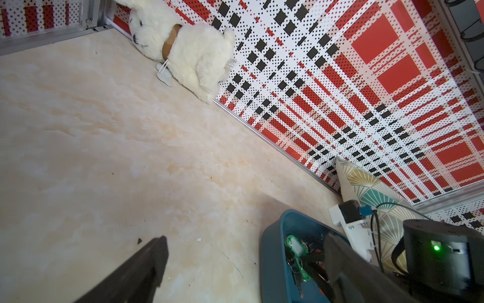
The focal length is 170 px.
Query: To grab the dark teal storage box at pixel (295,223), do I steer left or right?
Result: right
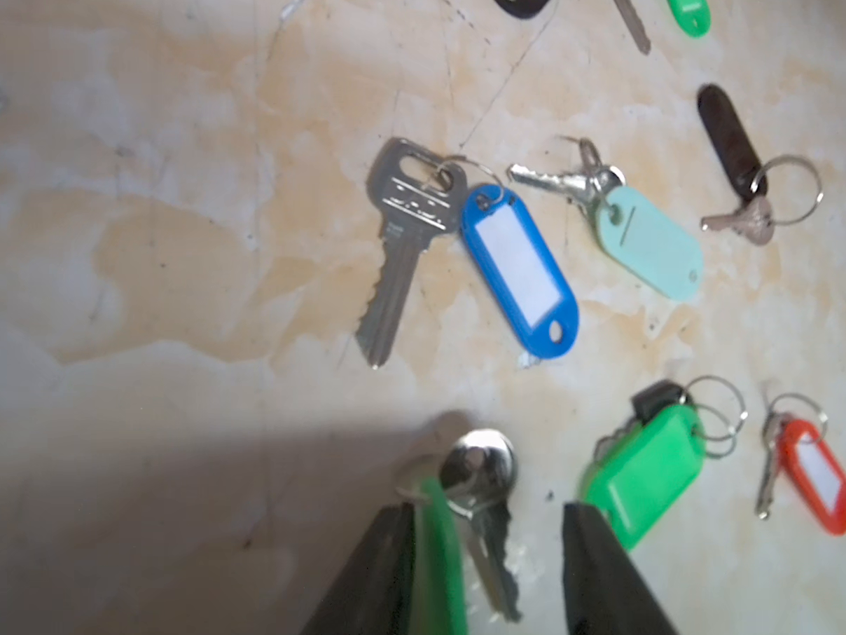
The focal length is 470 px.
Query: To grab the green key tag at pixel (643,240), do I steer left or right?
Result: right
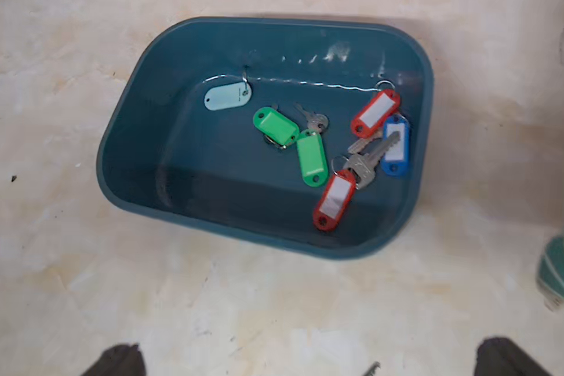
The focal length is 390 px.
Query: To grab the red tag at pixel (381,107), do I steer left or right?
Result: right
